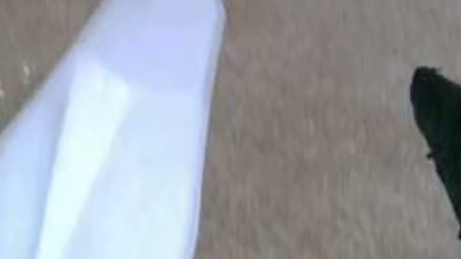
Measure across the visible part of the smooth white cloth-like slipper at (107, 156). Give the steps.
Actual size ≈ 11.1 cm
Endpoints: (9, 123), (201, 189)
Size in the image = √((201 - 9)² + (189 - 123)²) = 203 px
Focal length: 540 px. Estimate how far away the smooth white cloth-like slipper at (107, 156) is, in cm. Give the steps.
Depth = focal length × actual size / size in the image = 540 × 11.1 / 203 = 29.5 cm
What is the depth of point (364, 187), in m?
0.342
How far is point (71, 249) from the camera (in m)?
0.254
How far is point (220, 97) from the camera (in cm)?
36.5
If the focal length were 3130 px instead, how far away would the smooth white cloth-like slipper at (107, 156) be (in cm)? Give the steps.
Depth = focal length × actual size / size in the image = 3130 × 11.1 / 203 = 171.1 cm
